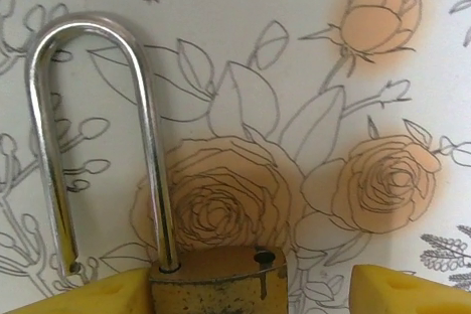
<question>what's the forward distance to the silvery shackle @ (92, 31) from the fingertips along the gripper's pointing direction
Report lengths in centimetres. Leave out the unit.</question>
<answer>0.8</answer>
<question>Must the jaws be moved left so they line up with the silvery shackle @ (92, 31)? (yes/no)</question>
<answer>Yes</answer>
